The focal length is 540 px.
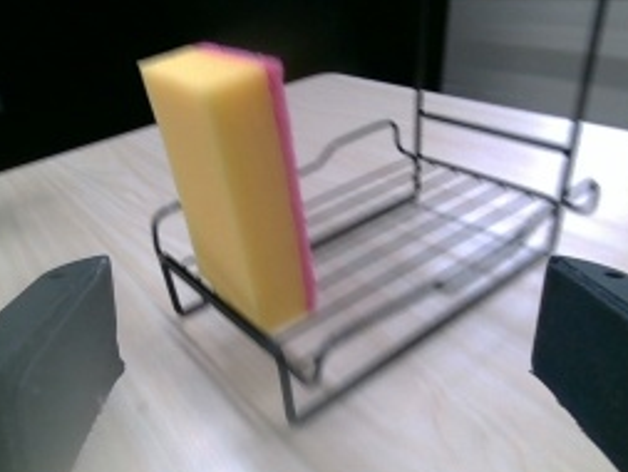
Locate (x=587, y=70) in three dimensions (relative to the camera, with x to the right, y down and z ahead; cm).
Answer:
(13.4, -8.1, 27.7)

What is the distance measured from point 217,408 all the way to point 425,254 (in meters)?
0.161

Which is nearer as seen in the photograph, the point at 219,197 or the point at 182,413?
the point at 219,197

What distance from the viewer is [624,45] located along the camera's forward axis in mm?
1310

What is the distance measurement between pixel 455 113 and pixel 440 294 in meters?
0.299

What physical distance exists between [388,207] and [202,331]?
164 millimetres

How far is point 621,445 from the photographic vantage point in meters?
0.081

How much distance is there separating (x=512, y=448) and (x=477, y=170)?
260 mm

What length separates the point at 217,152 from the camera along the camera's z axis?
0.183 m

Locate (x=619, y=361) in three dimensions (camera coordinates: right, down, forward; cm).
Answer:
(4.4, 1.8, 8.1)

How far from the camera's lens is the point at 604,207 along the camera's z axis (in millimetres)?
369

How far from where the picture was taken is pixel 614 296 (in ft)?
0.275

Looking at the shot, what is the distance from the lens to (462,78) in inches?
65.46

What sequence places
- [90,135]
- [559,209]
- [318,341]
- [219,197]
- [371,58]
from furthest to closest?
[371,58], [90,135], [559,209], [318,341], [219,197]

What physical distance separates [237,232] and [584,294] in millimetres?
132

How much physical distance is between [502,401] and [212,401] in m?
0.129

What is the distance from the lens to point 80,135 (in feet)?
3.738

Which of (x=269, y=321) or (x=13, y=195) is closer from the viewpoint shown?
(x=269, y=321)

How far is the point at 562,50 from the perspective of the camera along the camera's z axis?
1417 millimetres

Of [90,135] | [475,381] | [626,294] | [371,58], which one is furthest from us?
[371,58]

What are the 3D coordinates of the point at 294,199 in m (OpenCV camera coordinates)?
(-0.008, -0.013, 0.203)

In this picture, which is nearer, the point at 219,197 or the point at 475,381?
the point at 219,197

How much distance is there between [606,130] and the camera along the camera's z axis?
0.476 meters
